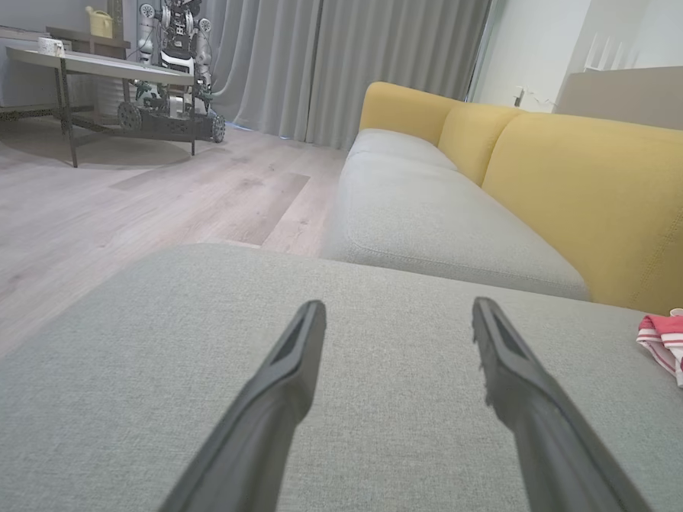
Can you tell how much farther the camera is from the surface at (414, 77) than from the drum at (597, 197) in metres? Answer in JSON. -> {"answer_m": null}
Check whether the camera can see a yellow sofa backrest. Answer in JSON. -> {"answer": true}
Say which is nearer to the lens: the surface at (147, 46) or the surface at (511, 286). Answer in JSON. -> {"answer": "surface at (511, 286)"}
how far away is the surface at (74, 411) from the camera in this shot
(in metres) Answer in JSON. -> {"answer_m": 0.28}
